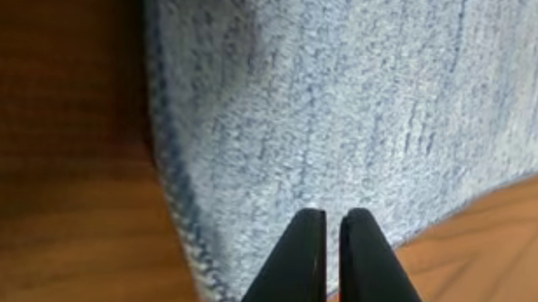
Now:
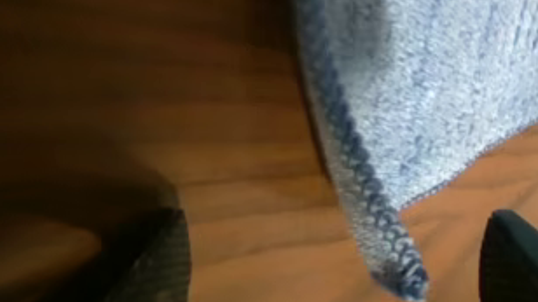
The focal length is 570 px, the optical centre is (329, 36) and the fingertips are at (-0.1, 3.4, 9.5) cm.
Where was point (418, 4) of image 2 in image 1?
[293, 121]
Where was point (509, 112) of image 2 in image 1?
[405, 216]
